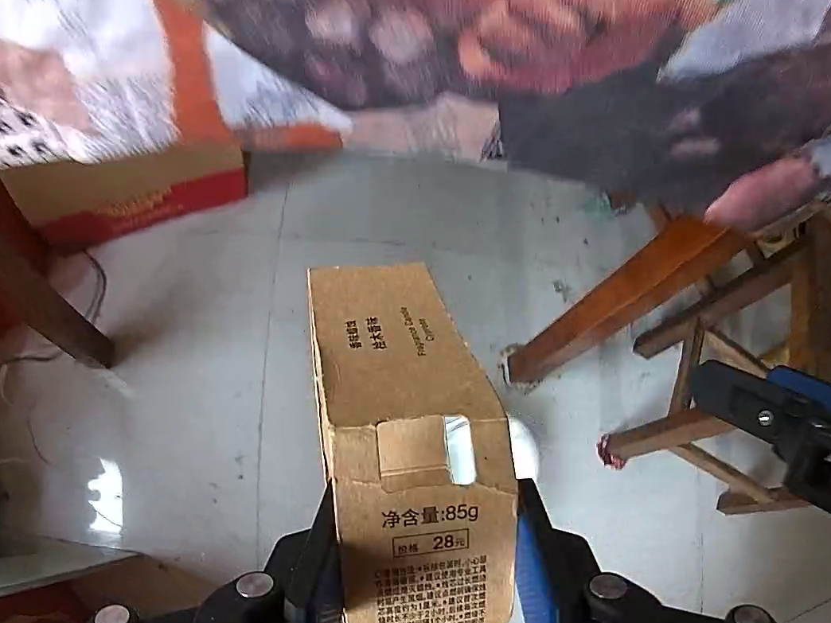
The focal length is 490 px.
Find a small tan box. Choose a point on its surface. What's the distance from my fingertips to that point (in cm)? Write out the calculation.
Where the fingertips would meet: at (431, 499), depth ~ 13.1 cm
Small tan box: at (425, 542), depth ~ 10.0 cm
Ahead = object depth - fingertip depth = 10.0 - 13.1 = -3.1 cm
Right of the fingertips ~ -0.1 cm
Down from the fingertips ~ 0.1 cm
Distance = sqrt(ahead**2 + right**2 + down**2) = sqrt((-3.1)**2 + (-0.1)**2 + 0.1**2) = 3.1 cm
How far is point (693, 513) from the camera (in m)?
0.816
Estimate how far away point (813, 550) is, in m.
0.882
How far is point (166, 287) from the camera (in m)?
0.702
